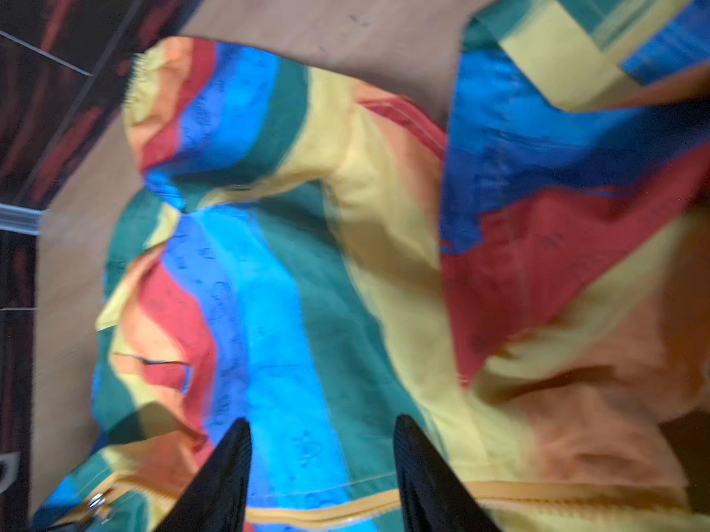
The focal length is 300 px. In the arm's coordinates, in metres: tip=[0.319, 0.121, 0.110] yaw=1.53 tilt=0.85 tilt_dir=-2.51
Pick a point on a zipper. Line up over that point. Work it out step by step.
Zipper: pixel (589, 503)
Spot straight below the gripper: (394, 388)
Error right in the picture ≈ 0.070 m
Error up in the picture ≈ -0.028 m
Picture right, in the arm's axes = (cos(yaw), sin(yaw)) = (cos(1.53), sin(1.53)) = (0.041, 0.999)
Picture up, in the arm's axes = (-sin(yaw), cos(yaw)) = (-0.999, 0.041)
Move = error right * picture right + error up * picture up = 0.070 * (0.041, 0.999) + (-0.028) * (-0.999, 0.041) = (0.031, 0.069) m
Target = tip + move = (0.319, 0.121) + (0.031, 0.069) = (0.350, 0.190) m
Length of the move = sqrt(0.031^2 + 0.069^2) = 0.076 m
Lined up before moving (within 0.02 m)? 0.076 >= 0.02, so no
